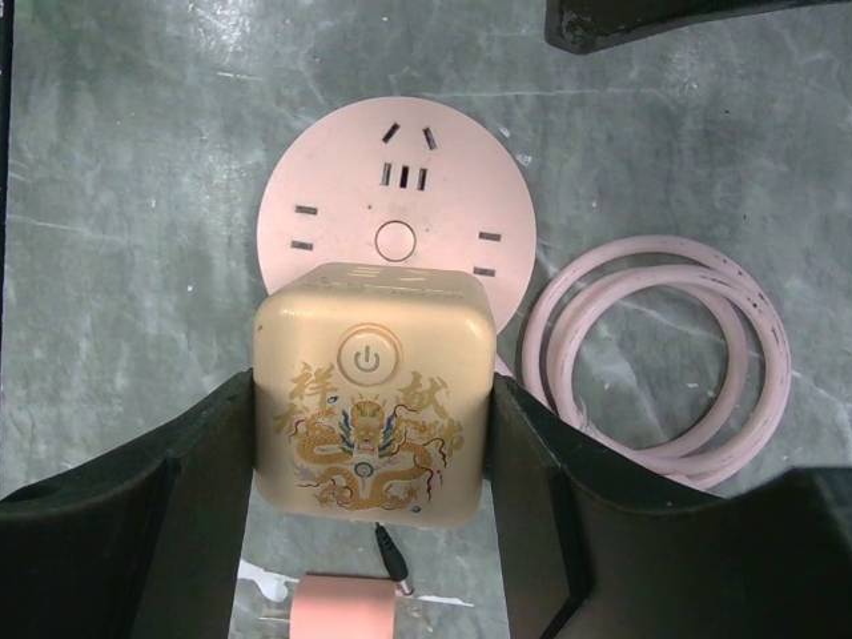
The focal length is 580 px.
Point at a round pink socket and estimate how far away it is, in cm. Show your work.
Location: (396, 189)
Edges: (270, 183), (534, 226)
Apparent size = sqrt((534 - 270)^2 + (226 - 183)^2) = 267 px
True size ≈ 9.5 cm
Distance from the camera = focal length * true size / apparent size = 580 * 9.5 / 267 = 20.6 cm
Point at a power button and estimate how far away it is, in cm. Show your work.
Location: (368, 352)
Edges: (340, 356), (397, 356)
Apparent size = 397 - 340 = 57 px
True size ≈ 1.3 cm
Distance from the camera = focal length * true size / apparent size = 580 * 1.3 / 57 = 13.2 cm
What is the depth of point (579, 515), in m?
0.07
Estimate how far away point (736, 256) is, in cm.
23.2
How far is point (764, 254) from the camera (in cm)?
23.1
